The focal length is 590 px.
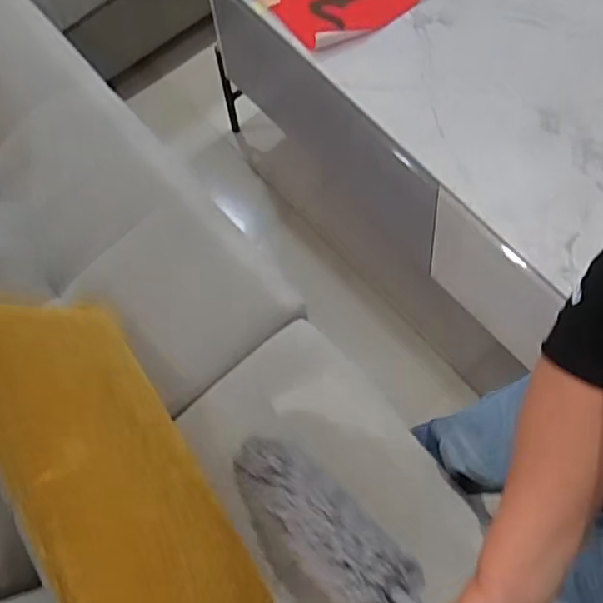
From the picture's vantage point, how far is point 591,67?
1258 mm

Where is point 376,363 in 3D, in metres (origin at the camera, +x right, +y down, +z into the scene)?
(0.180, 0.164, 1.414)

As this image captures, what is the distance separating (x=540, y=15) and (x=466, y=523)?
968 mm

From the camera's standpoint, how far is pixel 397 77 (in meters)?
1.151

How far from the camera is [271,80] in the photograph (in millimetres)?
1458

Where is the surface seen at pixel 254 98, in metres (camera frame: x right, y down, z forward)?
(-0.111, -0.457, 1.548)

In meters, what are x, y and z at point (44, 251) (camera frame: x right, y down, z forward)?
(-0.471, -0.075, 1.134)

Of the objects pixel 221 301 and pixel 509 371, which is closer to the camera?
pixel 221 301

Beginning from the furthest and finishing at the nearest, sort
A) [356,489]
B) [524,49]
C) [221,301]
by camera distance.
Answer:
[524,49] > [221,301] > [356,489]

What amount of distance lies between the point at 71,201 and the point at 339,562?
86.9 centimetres

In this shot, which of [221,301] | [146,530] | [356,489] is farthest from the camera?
[221,301]

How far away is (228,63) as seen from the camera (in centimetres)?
150.0

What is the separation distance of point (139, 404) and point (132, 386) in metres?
0.034

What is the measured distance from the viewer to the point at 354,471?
86.6 cm

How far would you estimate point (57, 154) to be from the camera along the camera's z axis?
46.82 inches

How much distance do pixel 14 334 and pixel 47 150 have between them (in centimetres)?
52.8

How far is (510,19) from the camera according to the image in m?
1.238

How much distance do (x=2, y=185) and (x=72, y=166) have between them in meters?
0.128

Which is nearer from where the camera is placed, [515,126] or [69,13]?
[515,126]

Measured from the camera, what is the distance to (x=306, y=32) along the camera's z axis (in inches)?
46.27

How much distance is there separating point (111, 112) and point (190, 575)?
0.937 meters

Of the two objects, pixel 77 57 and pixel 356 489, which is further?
pixel 77 57

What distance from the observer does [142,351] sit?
3.139ft
